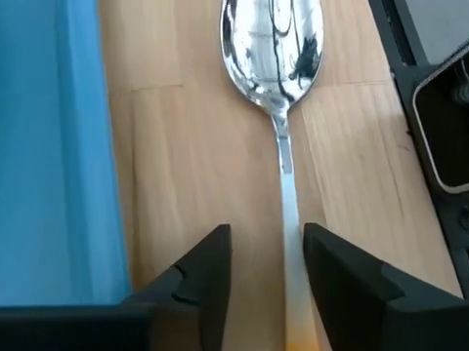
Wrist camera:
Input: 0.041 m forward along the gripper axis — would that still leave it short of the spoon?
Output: No.
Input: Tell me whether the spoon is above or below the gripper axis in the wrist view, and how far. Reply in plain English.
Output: Approximately 0.067 m up.
